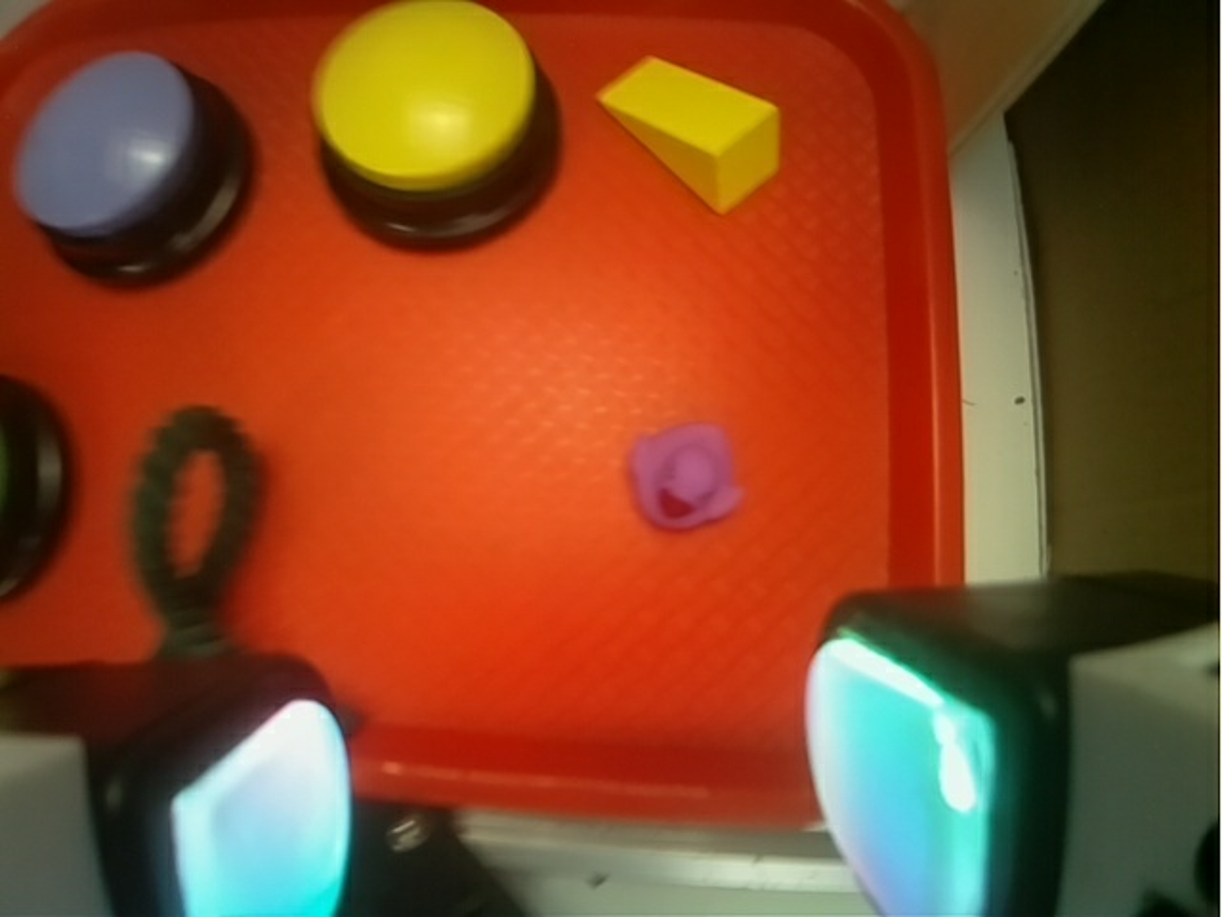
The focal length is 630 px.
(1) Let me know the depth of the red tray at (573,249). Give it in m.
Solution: 0.252
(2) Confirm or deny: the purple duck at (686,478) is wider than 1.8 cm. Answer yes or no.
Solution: yes
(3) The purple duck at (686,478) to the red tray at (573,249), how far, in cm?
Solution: 10.3
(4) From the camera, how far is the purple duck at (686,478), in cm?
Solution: 23.0
